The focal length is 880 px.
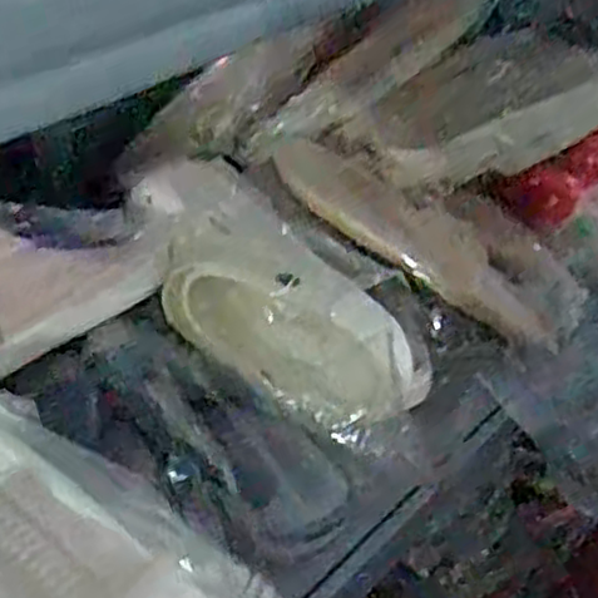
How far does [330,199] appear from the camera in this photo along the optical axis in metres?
0.634

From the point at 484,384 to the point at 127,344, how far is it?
0.802ft

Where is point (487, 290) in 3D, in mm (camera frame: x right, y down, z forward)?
(129, -5, 627)

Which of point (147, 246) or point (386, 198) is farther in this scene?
point (386, 198)

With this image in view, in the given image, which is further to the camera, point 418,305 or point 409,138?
point 409,138

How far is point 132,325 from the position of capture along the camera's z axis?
0.553m

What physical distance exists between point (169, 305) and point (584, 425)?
294 mm

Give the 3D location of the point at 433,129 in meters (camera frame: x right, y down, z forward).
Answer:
(0.100, -0.127, 0.693)

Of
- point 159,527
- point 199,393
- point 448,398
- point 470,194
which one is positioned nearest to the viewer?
point 159,527

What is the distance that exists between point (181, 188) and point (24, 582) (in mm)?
324

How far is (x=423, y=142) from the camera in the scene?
2.282 ft

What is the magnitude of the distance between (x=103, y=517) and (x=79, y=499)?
1.5 centimetres

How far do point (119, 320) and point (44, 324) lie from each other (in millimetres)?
48

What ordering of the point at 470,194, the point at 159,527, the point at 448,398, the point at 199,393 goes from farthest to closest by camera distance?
the point at 470,194 → the point at 448,398 → the point at 199,393 → the point at 159,527

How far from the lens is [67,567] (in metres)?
0.363

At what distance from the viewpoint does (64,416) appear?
49.1cm

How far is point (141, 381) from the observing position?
53.1 centimetres

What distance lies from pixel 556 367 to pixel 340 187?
196 millimetres

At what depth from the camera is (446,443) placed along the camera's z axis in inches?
23.32

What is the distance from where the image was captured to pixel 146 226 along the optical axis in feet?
1.943

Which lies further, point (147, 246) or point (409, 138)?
point (409, 138)

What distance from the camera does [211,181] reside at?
24.36 inches

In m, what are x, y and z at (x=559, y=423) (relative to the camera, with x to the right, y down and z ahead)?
(0.177, 0.085, 0.615)
